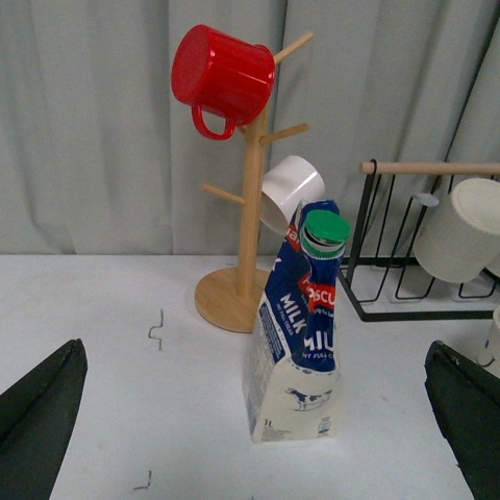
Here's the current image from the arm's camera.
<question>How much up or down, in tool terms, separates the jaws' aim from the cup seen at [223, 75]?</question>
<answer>In the eye-in-hand camera, the up/down gap between the gripper's aim and the cup seen at [223, 75] is 2.8 cm up.</answer>
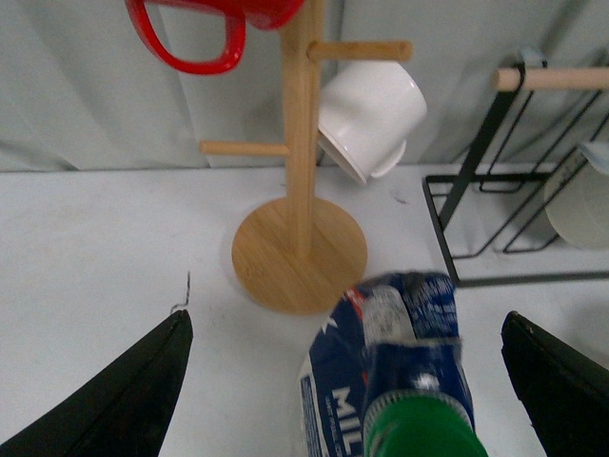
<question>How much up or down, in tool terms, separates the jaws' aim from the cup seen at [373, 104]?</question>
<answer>In the eye-in-hand camera, the up/down gap between the gripper's aim and the cup seen at [373, 104] is 2.0 cm up.</answer>
